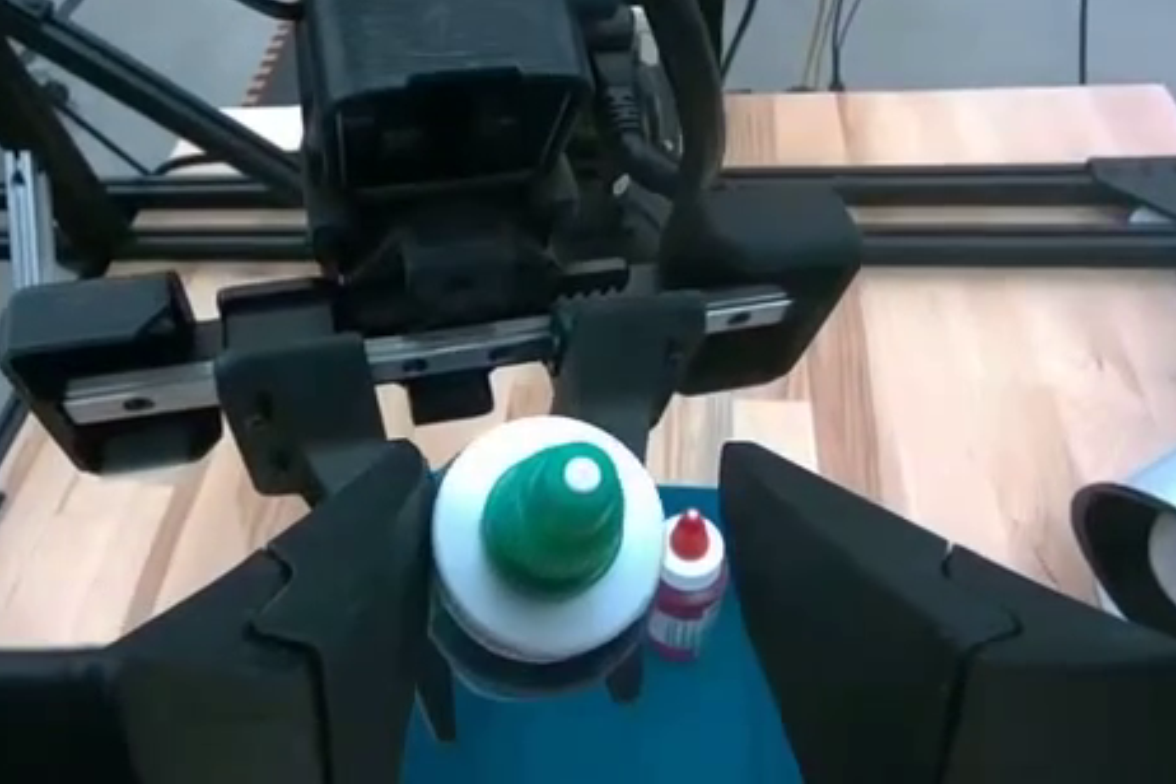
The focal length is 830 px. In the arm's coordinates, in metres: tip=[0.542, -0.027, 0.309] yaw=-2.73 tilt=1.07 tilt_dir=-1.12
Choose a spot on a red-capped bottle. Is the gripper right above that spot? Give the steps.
Red-capped bottle: pixel (691, 566)
Spot straight below the gripper: (579, 470)
Error right in the picture ≈ 0.046 m
Error up in the picture ≈ 0.081 m (measured parallel to the ground, though from here the point appears below the landing spot)
Picture right, in the arm's axes = (cos(yaw), sin(yaw)) = (cos(-2.73), sin(-2.73)) = (-0.916, -0.400)
Picture up, in the arm's axes = (-sin(yaw), cos(yaw)) = (0.400, -0.916)
Move = error right × picture right + error up × picture up = 0.046 × (-0.916, -0.400) + 0.081 × (0.400, -0.916) = (-0.010, -0.093) m
New position = tip + move = (0.542, -0.027) + (-0.010, -0.093) = (0.532, -0.120) m
Distance to move = √((-0.010)² + (-0.093)²) = 0.094 m
Lined up (within 0.02 m)? 0.094 ≥ 0.02, so no
